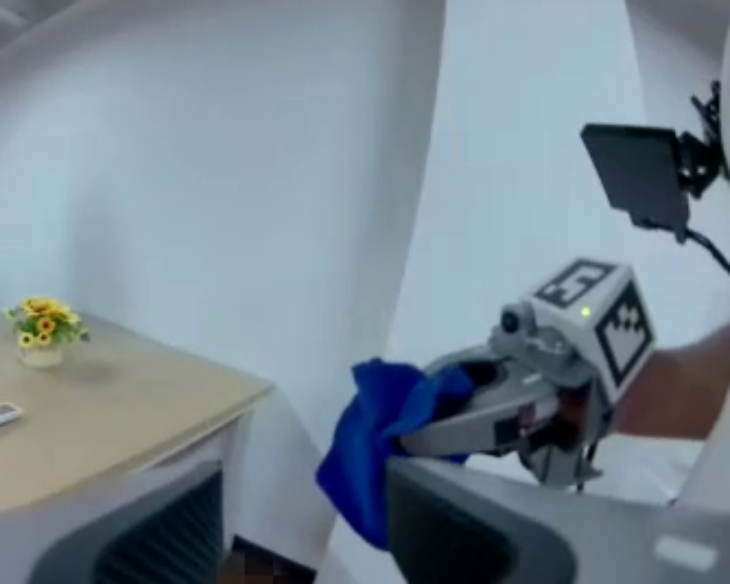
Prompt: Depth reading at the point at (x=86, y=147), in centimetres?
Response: 112.7 cm

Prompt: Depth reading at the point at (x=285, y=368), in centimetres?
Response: 98.0 cm

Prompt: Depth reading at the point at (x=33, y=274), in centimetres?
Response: 115.3 cm

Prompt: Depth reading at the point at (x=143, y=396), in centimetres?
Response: 61.7 cm

